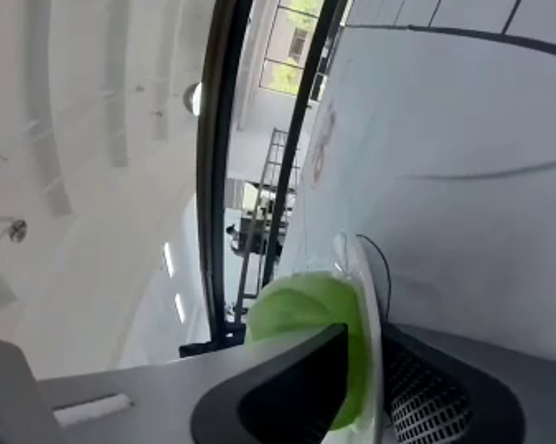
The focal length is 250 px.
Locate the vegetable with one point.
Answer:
(297, 311)

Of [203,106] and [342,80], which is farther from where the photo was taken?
[203,106]

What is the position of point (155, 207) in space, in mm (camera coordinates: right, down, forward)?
(-1555, -163, 3244)

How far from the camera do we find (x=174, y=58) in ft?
10.942

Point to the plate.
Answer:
[367,301]

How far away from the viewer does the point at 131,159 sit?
11.371 feet

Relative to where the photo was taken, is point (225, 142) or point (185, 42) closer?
point (225, 142)

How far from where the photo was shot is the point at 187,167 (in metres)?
3.781

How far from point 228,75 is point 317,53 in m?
0.200

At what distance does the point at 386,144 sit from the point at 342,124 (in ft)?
0.419

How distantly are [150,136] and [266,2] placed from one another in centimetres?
281.5

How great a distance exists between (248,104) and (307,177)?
4540mm

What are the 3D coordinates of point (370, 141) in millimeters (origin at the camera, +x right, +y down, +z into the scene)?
(62, -57, 160)

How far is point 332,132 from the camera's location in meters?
0.291

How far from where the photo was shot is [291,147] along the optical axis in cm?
62.1

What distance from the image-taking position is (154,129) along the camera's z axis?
3.662 m

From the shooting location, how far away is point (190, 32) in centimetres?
330.2

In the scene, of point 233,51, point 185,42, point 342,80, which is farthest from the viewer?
point 185,42

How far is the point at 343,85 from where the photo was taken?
0.271m
